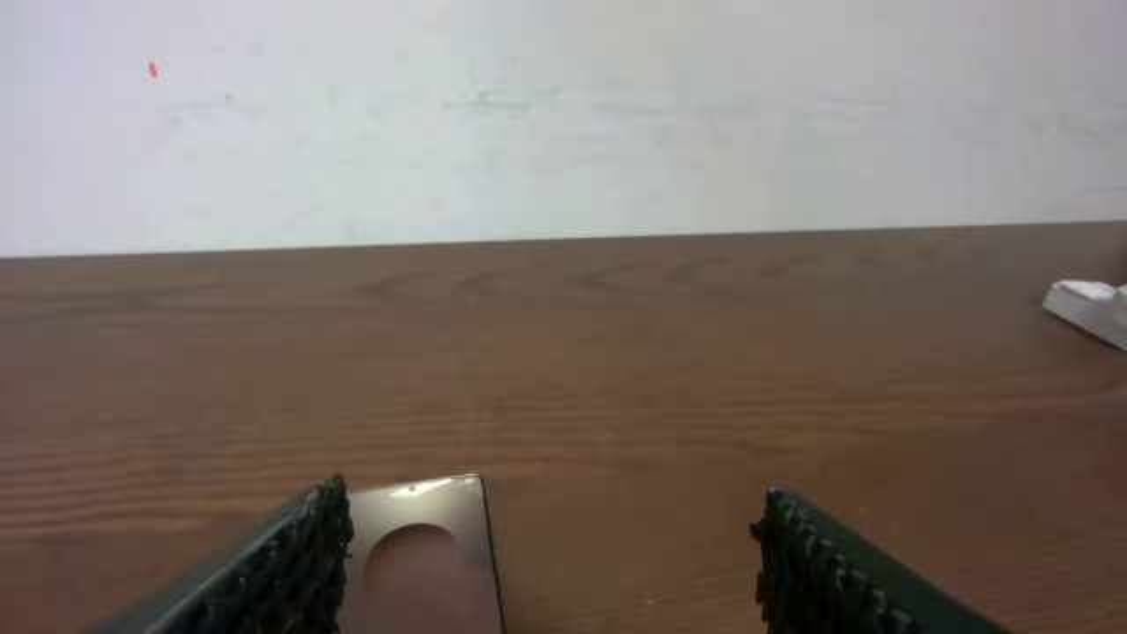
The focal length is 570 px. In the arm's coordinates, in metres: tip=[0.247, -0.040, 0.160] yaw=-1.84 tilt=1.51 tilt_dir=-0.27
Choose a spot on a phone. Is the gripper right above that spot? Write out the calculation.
Phone: at (423, 555)
Spot straight below the gripper: below the picture
Gap right in the picture: about -0.060 m
Gap up in the picture: about 0.121 m
Picture right, in the arm's axes = (cos(yaw), sin(yaw)) = (cos(-1.84), sin(-1.84)) = (-0.266, -0.964)
Picture up, in the arm's axes = (-sin(yaw), cos(yaw)) = (0.964, -0.266)
Move = gap right * picture right + gap up * picture up = -0.060 * (-0.266, -0.964) + 0.121 * (0.964, -0.266) = (0.133, 0.026) m
Target = tip + move = (0.247, -0.040) + (0.133, 0.026) = (0.380, -0.014) m
Length of the move = sqrt(0.133^2 + 0.026^2) = 0.136 m
Lined up (within 0.02 m)? 0.136 >= 0.02, so no
